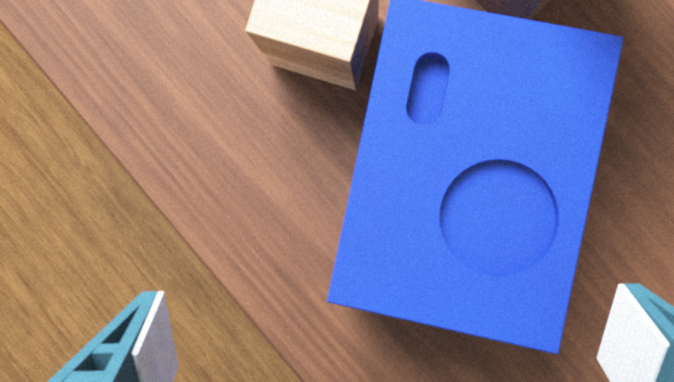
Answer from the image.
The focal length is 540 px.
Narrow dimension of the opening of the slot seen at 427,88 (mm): 11
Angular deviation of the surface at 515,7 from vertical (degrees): 0
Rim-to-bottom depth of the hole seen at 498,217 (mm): 4
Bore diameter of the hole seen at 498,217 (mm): 36
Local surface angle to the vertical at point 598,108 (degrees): 90
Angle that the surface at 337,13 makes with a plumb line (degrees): 90
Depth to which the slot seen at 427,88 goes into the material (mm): 6
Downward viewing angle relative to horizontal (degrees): 85
